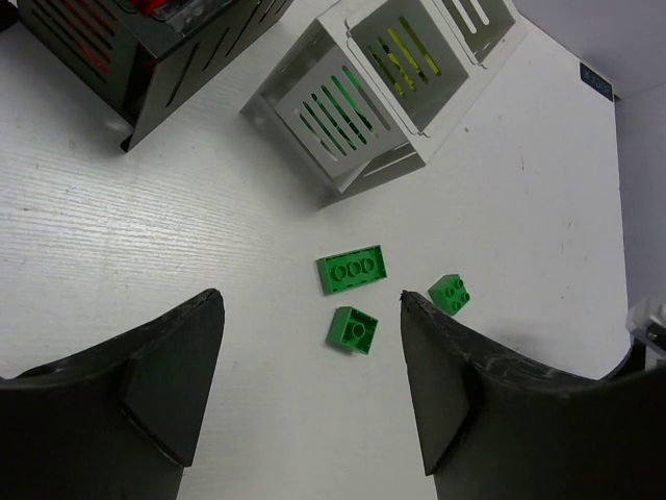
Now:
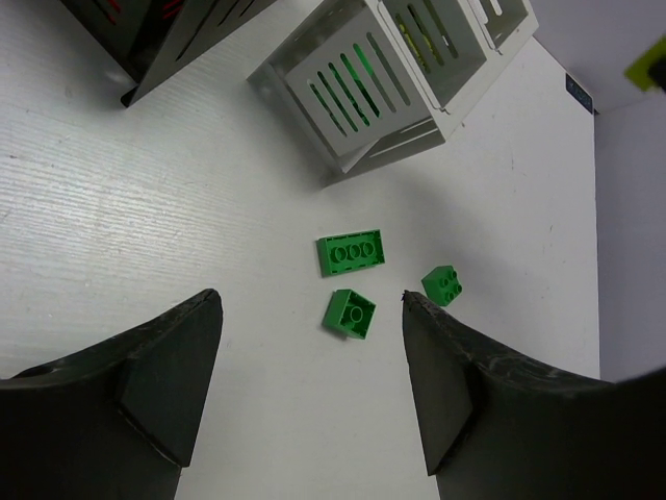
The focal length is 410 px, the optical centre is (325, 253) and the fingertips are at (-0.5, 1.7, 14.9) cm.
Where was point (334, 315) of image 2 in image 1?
[336, 332]
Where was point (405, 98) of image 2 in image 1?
[385, 124]
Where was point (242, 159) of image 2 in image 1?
[239, 189]
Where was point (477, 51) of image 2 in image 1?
[458, 69]
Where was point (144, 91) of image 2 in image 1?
[139, 136]
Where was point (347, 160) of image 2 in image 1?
[341, 181]
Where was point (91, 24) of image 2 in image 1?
[88, 81]
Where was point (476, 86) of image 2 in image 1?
[457, 105]
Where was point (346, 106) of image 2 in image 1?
[332, 132]
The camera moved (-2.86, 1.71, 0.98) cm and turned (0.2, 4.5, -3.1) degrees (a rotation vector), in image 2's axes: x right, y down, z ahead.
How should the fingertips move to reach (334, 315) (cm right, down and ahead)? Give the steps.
In image 1: (336, 332)
Lens distortion: small
With the camera's turn undone = (336, 332) rotated by (-0.2, -4.5, 3.1) degrees = (299, 333)
Parallax in x = 299 - 334 = -35 px
Pixels from centre = 299 - 325 = -26 px
Depth = (focal length × move right - pixels from centre × move ahead) / parallax = (410 × (-2.86) - (-26) × 0.98) / (-35) = (-1172.6 - (-25.48)) / (-35) = -1147.12 / (-35) = 32.8 cm
Right of the camera = (x - centre x) × depth / focal length = (334 - 325) × 32.8 / 410 = 0.7 cm
Down from the camera = (y - centre y) × depth / focal length = (315 - 253) × 32.8 / 410 = 5.0 cm
From the fingertips = (right, down, depth) - fingertips = (0.7, 5.0, 32.8) - (-0.5, 1.7, 14.9) = (1.2, 3.3, 17.9) cm
Between the fingers? no
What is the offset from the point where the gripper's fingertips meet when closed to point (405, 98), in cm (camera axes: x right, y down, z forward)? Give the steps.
In image 1: (385, 124)
Lens distortion: small
With the camera's turn undone = (385, 124) rotated by (-0.2, -4.5, 3.1) degrees = (359, 129)
Parallax in x = 359 - 405 = -46 px
Pixels from centre = 359 - 325 = 34 px
Depth = (focal length × move right - pixels from centre × move ahead) / parallax = (410 × (-2.86) - 34 × 0.98) / (-46) = (-1172.6 - 33.32) / (-46) = -1205.92 / (-46) = 26.2 cm
Right of the camera = (x - centre x) × depth / focal length = (405 - 325) × 26.2 / 410 = 5.1 cm
Down from the camera = (y - centre y) × depth / focal length = (98 - 253) × 26.2 / 410 = -9.9 cm
From the fingertips = (right, down, depth) - fingertips = (5.1, -9.9, 26.2) - (-0.5, 1.7, 14.9) = (5.6, -11.6, 11.3) cm
Between the fingers? no
